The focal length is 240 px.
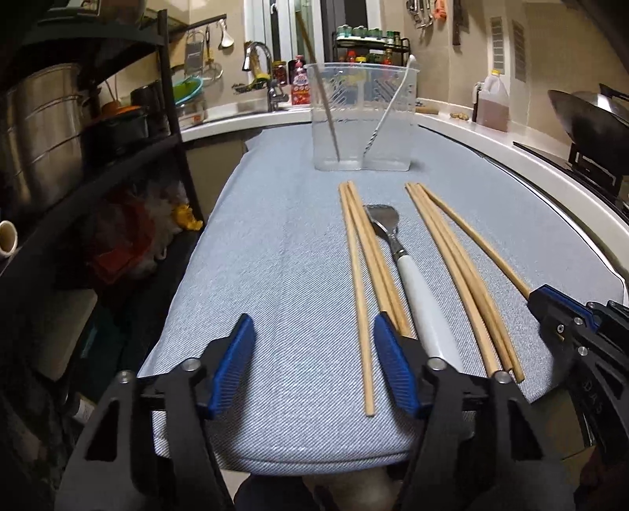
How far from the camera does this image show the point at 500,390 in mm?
53

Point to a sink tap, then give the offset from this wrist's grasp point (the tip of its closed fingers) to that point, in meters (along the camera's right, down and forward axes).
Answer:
[270, 70], offset (-0.215, -0.918, 0.762)

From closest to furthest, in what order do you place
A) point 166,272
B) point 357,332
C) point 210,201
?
point 357,332 < point 166,272 < point 210,201

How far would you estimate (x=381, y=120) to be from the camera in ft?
0.942

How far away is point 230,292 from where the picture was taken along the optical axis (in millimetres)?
150

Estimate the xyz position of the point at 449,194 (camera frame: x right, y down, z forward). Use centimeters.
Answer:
(16.4, -7.5, 25.6)

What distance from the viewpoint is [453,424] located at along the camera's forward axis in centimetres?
4.6

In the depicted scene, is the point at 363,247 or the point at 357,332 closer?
the point at 357,332

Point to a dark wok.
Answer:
(590, 113)

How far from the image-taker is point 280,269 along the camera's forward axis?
0.543ft

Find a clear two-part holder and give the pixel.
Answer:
[361, 118]

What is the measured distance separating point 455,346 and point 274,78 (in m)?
1.393

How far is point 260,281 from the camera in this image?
0.157 meters

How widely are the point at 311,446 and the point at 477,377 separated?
0.230ft

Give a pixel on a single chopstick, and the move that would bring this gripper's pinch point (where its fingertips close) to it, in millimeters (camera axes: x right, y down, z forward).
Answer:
(483,247), offset (147, -42, 43)

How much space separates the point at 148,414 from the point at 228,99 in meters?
1.423

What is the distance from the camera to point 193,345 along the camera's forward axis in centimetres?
11.7

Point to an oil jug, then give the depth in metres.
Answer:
[493, 102], 0.565 metres

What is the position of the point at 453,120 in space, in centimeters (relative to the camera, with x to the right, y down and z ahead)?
(45.0, -44.0, 60.3)

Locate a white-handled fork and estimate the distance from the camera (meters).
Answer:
[424,298], 0.127 meters

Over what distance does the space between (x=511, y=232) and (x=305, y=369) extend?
23.7 cm

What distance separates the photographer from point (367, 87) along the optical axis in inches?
10.07

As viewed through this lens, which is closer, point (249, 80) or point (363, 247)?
point (363, 247)
